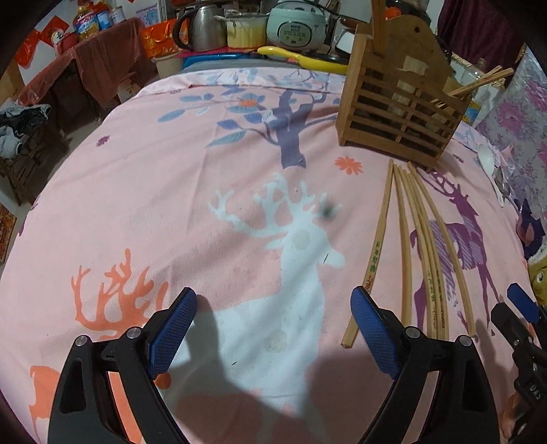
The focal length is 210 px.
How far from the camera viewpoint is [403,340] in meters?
0.065

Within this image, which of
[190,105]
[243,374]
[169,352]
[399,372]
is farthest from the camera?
[190,105]

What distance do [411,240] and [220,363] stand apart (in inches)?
6.95

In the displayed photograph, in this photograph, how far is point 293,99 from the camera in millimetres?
273

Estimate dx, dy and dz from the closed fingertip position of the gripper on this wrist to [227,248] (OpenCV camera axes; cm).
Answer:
(-3.1, -2.4, 0.8)

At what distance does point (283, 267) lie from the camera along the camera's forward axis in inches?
5.34

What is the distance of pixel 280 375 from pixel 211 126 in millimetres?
247

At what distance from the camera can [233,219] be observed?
0.494 ft

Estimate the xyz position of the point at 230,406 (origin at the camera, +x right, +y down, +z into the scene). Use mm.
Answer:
(-25, 98, 86)

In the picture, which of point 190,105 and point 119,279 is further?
point 190,105

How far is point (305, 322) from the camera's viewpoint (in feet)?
0.387

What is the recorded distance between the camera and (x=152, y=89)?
310mm

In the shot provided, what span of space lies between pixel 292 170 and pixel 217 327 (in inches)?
5.58

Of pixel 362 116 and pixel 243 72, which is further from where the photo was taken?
pixel 243 72

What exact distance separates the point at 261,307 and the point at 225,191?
0.313 ft

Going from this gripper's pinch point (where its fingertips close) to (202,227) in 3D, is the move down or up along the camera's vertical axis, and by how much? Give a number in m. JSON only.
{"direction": "up", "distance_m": 0.038}

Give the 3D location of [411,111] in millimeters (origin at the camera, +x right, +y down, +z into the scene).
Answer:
(151, -134, 167)

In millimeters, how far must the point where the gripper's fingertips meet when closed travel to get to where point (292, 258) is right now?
23

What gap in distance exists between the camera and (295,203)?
0.538ft

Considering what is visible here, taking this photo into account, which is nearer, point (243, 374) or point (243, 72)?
point (243, 374)

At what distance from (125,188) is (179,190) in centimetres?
6.3

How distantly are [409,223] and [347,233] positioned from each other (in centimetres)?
7.1

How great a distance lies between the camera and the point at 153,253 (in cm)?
13.1

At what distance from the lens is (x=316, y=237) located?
0.150 metres

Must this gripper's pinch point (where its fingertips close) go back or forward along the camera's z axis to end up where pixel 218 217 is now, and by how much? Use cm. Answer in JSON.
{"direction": "forward", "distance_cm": 2.0}

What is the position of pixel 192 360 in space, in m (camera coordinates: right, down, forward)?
(-0.047, 0.074, 0.098)

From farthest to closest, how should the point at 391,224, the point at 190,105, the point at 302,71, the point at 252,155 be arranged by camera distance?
the point at 302,71 → the point at 190,105 → the point at 252,155 → the point at 391,224
